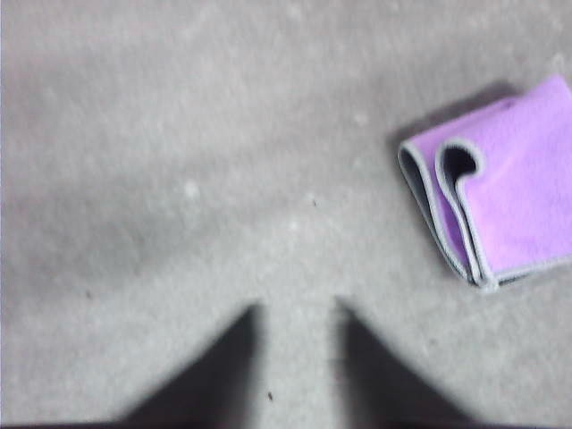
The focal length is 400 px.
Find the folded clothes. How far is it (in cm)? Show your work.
Location: (500, 201)
Opposite edges: (477, 109), (544, 269)
Size in pixels = √((544 - 477)² + (269 - 109)²) = 173 px
True size ≈ 12.3 cm
Depth = focal length × true size / size in pixels = 400 × 12.3 / 173 = 28.4 cm
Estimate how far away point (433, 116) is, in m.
0.299
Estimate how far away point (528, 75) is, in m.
0.319
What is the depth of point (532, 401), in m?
0.286
